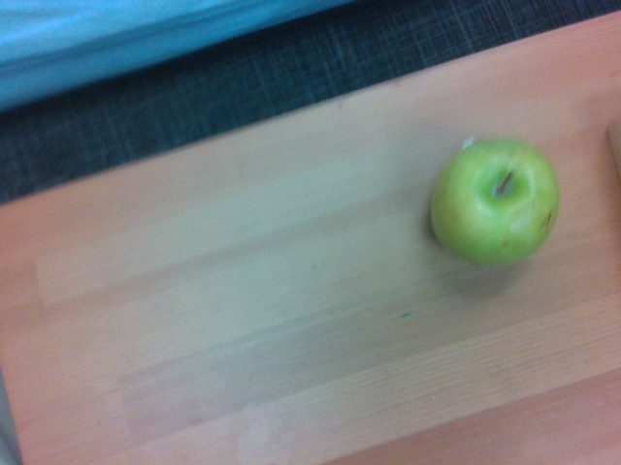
Camera distance of the spot at (521, 258)?
Answer:
32.5 cm.
Check whether the spot at (315, 78) lies at a greater depth than the spot at (364, 300). (Y/N)
Answer:
Y.
How far back from the lens is the spot at (181, 98)?
Answer:
79.6 cm.
From the camera's point of view, which is nearer: the spot at (217, 74) or the spot at (362, 205)?
Answer:
The spot at (362, 205).
What is the distance between the spot at (521, 258) and the spot at (217, 74), measured point to point?
Answer:
57.5 cm.
What depth does the camera see the spot at (292, 118) at?
Answer:
37.6 cm.
